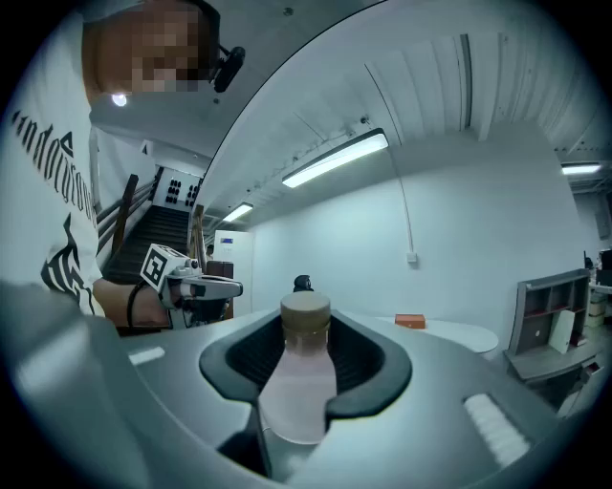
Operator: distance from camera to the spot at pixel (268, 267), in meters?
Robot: 2.786
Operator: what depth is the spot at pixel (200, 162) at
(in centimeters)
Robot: 376.5
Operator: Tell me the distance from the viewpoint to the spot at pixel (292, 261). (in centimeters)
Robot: 234.3
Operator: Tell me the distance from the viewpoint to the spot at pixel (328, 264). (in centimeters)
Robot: 186.3
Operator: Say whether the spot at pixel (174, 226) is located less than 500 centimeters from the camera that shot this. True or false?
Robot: True.
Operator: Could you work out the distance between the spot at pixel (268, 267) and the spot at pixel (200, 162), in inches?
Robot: 168.9
